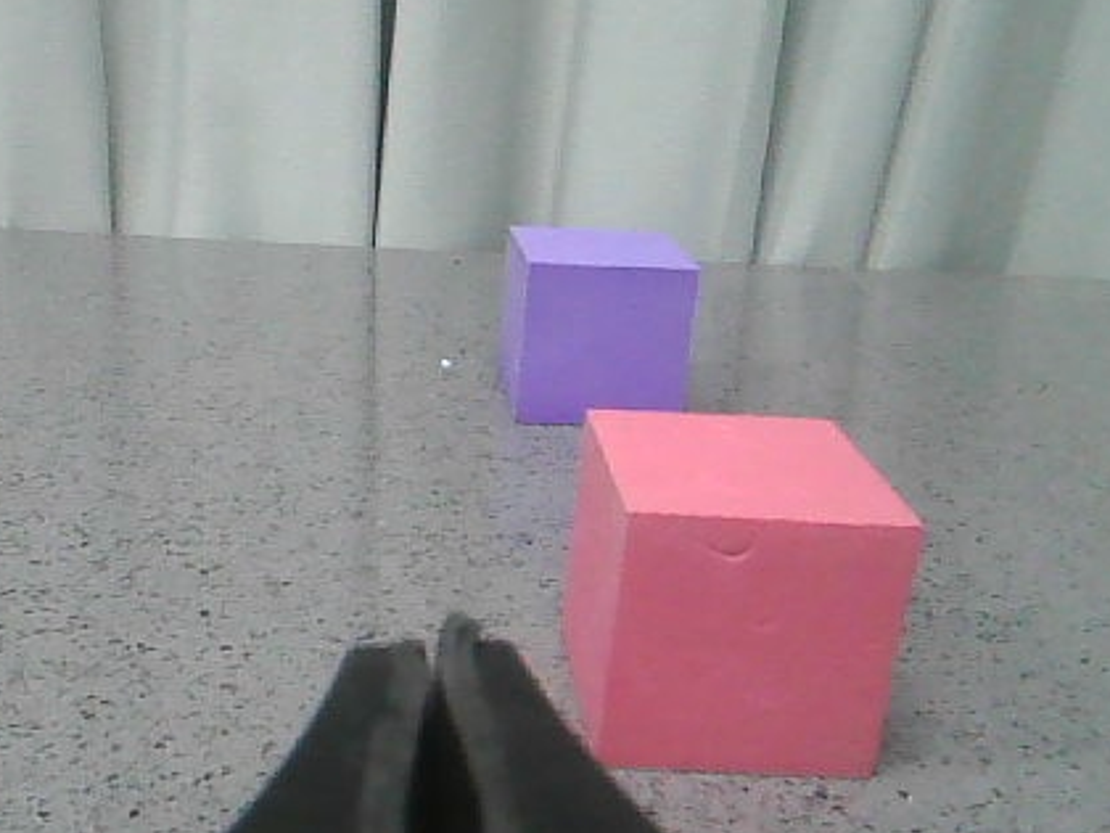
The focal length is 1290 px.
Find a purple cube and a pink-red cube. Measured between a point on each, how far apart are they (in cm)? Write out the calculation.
Purple cube: at (598, 316), depth ≈ 45.6 cm
Pink-red cube: at (746, 551), depth ≈ 25.7 cm
Offset in the image plane ≈ 6.4 cm
Depth offset = 45.6 - 25.7 = 19.9 cm
Distance = √(offset in the image plane² + depth offset²) = √(6.4² + 19.9²) = 20.9 cm
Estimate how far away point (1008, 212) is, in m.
0.732
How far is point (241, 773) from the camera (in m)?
0.267
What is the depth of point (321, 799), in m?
0.089
